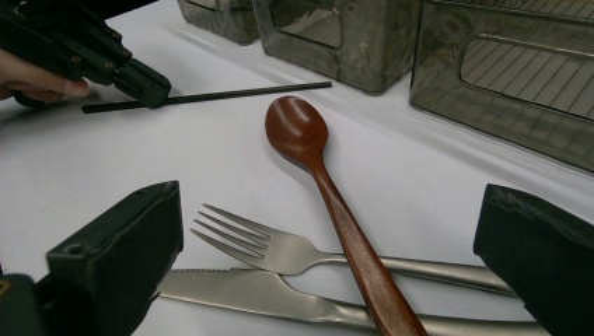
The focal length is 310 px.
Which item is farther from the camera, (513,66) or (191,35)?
(191,35)

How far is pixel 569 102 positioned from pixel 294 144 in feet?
0.620

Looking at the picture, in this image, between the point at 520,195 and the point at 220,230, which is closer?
the point at 520,195

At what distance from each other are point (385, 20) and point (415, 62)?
3.4 cm

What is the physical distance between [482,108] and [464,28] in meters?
0.050

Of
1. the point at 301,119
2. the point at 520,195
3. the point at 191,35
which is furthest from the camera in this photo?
the point at 191,35

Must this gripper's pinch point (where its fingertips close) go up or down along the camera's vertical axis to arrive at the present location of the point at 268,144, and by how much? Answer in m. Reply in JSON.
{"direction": "up", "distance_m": 0.023}

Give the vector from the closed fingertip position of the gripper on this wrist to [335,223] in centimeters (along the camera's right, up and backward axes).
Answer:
(1.1, -2.1, -4.2)

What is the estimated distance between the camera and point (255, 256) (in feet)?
0.523

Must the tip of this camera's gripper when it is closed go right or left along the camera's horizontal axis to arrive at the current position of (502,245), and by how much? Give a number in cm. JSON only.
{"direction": "right", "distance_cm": 4.5}

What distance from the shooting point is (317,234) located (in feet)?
0.536

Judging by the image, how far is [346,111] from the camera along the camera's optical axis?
234mm

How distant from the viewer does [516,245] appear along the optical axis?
75 millimetres

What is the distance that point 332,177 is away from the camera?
0.190 m

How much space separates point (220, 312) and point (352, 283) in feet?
0.208

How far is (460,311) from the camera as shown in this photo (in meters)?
0.127

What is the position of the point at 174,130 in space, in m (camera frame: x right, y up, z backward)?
(-0.101, 0.031, -0.251)

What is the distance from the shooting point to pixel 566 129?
16.1cm

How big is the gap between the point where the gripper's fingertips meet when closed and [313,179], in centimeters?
7.8

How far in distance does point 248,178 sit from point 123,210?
5.14 inches

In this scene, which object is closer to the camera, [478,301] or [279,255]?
[478,301]

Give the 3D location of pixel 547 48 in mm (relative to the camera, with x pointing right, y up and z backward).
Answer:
(123, 59, -148)

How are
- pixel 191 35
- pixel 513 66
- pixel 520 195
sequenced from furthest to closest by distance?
pixel 191 35 > pixel 513 66 > pixel 520 195

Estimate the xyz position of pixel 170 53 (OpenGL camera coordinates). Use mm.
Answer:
(-151, 137, -362)

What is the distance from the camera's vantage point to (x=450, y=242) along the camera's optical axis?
148mm

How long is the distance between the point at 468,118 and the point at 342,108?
3.43 inches

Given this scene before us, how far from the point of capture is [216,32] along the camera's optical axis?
37.4 centimetres
